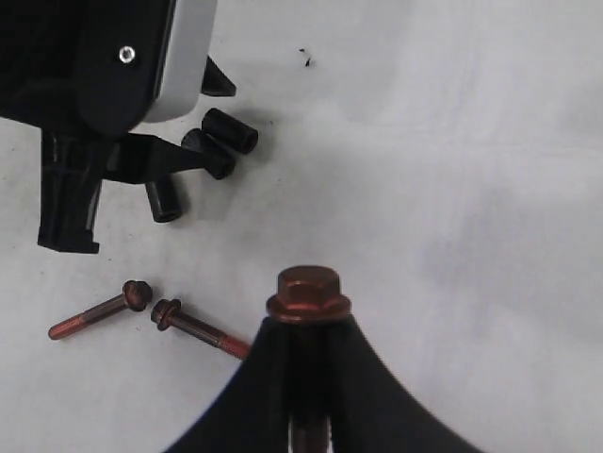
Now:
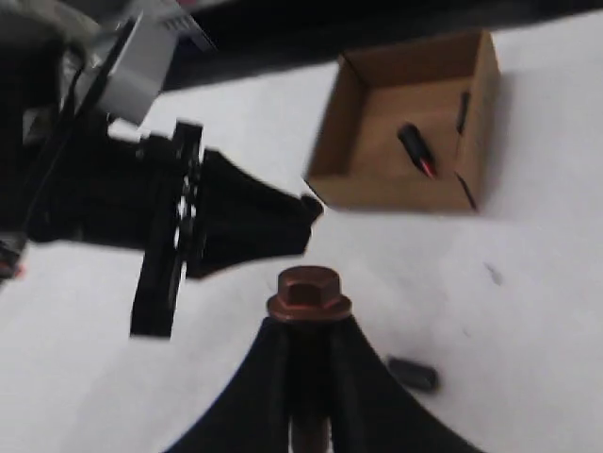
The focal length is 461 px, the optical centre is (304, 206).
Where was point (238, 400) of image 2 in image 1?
on the gripper
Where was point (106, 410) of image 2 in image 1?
out of view
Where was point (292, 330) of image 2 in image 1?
on the gripper
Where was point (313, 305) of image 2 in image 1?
moved
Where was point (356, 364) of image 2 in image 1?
on the gripper
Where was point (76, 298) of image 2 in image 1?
out of view
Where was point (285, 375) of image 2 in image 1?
on the gripper
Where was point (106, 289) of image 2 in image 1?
out of view
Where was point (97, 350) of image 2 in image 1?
out of view
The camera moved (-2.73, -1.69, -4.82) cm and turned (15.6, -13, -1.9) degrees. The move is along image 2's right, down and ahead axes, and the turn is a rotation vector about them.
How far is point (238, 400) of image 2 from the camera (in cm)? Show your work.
Same point in image 1: it moves with the camera, so can't triangulate
Estimated depth: about 7.9 cm
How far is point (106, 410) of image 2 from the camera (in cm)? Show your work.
Same point in image 1: out of view, so can't triangulate
Estimated depth: about 43.7 cm
